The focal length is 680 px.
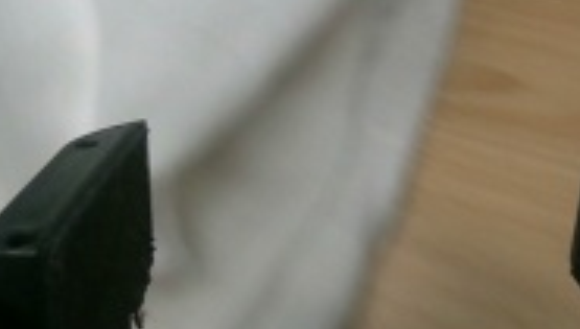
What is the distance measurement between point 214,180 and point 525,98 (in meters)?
0.097

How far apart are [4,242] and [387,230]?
0.440 feet

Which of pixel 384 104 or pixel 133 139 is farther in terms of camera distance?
pixel 384 104

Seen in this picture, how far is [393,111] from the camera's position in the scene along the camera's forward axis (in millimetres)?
205

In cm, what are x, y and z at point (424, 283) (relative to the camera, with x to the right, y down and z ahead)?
(3.5, 3.1, 17.9)

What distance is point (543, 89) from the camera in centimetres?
20.7

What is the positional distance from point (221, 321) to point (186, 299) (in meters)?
0.011

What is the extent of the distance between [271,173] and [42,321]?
5.00 inches

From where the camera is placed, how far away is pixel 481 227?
0.185m

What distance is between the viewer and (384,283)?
18.1 centimetres

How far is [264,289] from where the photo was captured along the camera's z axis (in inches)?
7.04

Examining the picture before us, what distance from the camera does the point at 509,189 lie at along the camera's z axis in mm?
189

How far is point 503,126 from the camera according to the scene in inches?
7.91

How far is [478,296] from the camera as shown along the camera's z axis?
0.573 ft

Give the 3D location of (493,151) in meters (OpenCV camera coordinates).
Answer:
(0.059, -0.004, 0.197)

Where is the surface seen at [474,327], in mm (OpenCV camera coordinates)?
(46, 40, 170)

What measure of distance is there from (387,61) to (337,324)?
0.281ft

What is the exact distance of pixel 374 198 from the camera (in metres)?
0.189
